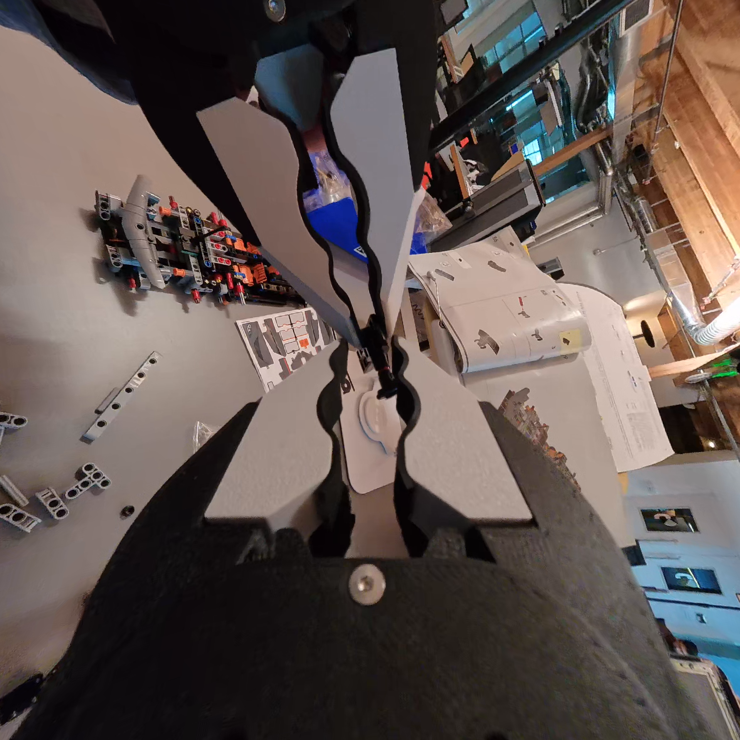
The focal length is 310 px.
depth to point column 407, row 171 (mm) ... 113
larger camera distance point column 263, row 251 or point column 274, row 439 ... point column 263, row 251
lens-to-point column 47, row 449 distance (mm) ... 217
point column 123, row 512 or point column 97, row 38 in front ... point column 97, row 38
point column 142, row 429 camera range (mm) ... 266
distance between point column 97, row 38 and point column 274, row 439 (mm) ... 190
